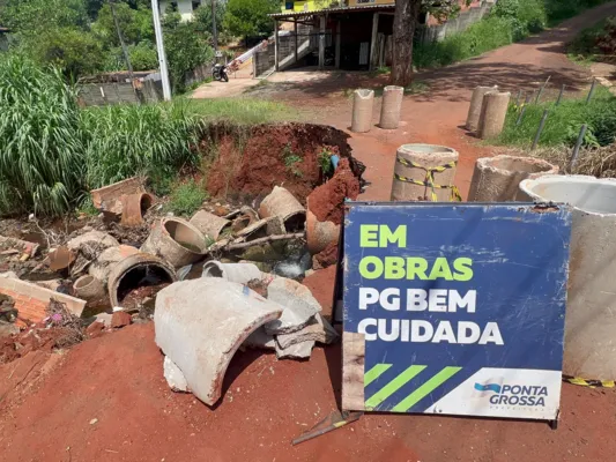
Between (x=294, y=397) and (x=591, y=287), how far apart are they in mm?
2174

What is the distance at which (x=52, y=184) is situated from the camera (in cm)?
778

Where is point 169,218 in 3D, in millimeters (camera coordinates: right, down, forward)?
(-2336, -203, 6709)

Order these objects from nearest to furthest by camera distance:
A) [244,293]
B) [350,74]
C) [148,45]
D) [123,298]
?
[244,293], [123,298], [350,74], [148,45]

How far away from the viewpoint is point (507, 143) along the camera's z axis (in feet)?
32.0

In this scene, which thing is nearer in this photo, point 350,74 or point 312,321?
point 312,321

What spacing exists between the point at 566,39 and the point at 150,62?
26.0m

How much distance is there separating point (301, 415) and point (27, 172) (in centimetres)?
713

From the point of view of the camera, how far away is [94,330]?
4488 mm

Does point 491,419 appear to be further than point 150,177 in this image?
No

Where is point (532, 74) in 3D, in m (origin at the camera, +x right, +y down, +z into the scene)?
(8.53, -6.04, 16.94)

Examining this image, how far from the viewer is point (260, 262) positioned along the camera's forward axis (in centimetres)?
677

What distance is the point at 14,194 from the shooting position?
24.9ft

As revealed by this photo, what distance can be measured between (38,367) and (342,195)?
4502 millimetres

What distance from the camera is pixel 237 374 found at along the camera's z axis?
324 centimetres

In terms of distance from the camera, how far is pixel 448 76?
679 inches

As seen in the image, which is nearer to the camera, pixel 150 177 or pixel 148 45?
pixel 150 177

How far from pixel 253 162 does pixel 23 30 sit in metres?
35.8

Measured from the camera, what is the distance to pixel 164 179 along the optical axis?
354 inches

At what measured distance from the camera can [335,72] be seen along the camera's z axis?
20414 millimetres

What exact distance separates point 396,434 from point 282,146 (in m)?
7.27

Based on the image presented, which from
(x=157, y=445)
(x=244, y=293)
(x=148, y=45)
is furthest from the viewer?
(x=148, y=45)

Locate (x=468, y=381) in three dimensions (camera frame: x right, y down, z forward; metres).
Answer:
(1.07, 1.02, 2.92)
